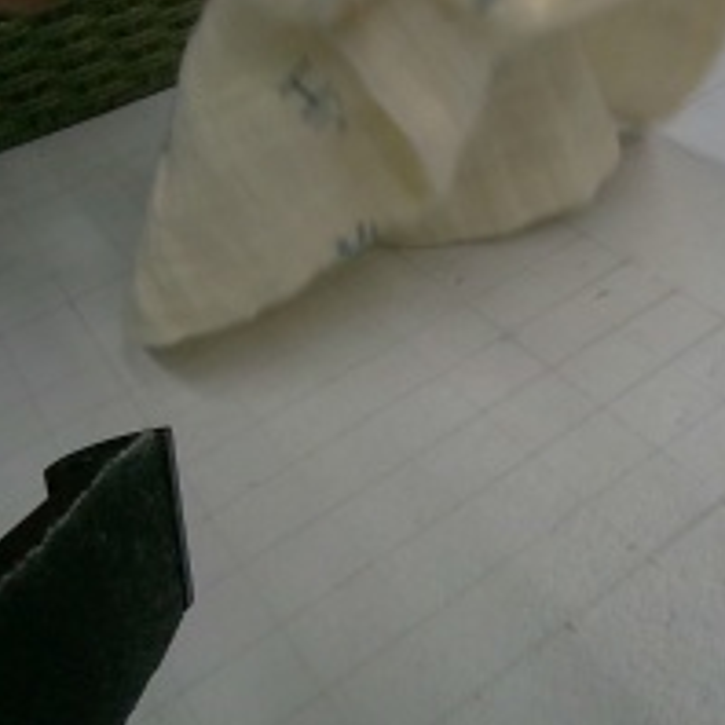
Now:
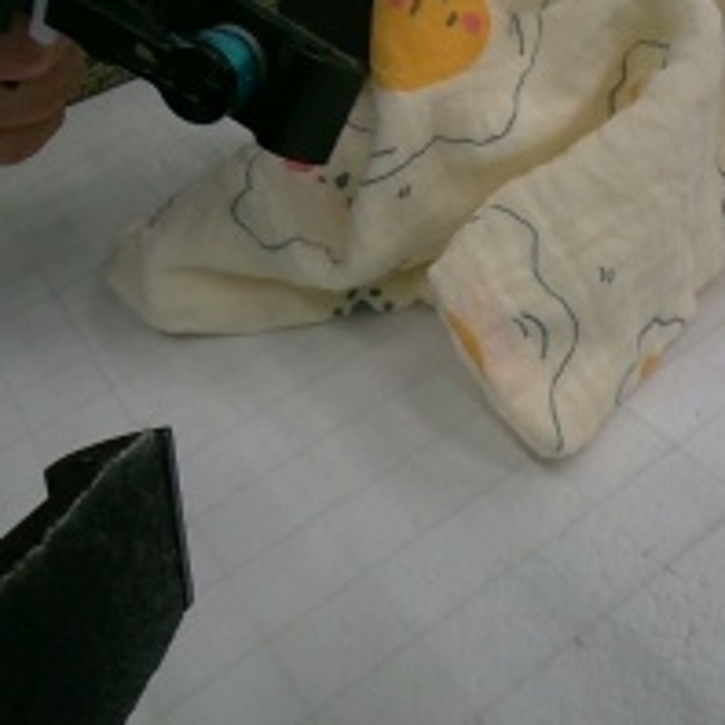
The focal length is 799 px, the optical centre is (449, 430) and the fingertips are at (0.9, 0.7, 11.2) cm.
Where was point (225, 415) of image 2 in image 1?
[236, 418]
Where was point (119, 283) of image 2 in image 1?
[133, 294]
